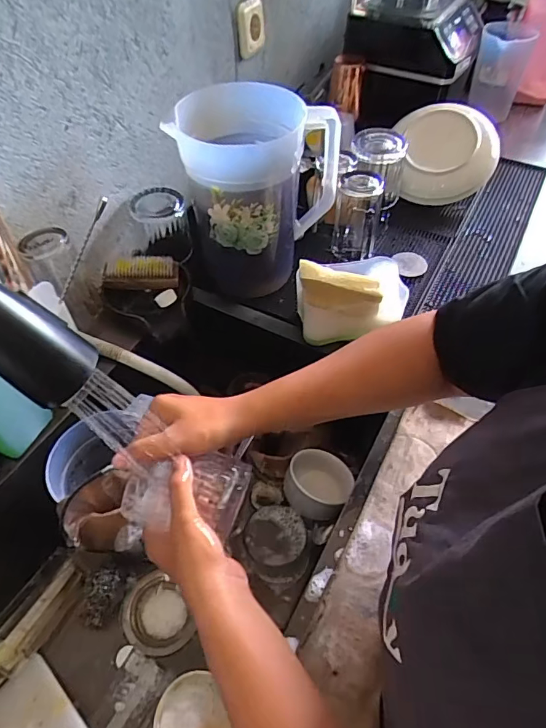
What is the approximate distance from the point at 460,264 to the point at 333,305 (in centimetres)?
26.4

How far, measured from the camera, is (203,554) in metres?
0.36

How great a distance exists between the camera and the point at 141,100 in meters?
0.67

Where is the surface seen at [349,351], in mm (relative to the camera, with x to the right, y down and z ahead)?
(72, -12, 438)

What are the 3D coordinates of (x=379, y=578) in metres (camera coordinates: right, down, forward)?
(0.104, 0.210, 0.458)

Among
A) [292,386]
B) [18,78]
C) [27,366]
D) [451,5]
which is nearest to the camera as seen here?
[27,366]

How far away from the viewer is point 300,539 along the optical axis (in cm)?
60.3

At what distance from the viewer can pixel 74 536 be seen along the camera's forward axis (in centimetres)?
49.7

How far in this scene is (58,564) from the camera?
0.62 meters

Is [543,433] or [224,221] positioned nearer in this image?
[543,433]

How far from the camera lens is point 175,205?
2.341ft

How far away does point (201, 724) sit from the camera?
524 mm

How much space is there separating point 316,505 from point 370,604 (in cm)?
17.2

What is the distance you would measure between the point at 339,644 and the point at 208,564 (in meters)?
0.16

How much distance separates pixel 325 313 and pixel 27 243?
1.269 feet

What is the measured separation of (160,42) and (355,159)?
32.0cm

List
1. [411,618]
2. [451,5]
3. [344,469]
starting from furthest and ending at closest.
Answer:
[451,5] → [344,469] → [411,618]

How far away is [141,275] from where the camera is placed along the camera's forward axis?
0.68 m

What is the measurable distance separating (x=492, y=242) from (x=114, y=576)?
773mm

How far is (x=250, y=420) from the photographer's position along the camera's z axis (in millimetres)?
410

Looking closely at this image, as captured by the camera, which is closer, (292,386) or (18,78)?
(292,386)

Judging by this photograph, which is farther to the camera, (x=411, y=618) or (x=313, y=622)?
(x=313, y=622)

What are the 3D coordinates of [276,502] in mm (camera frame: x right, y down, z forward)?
(6, 202, 680)
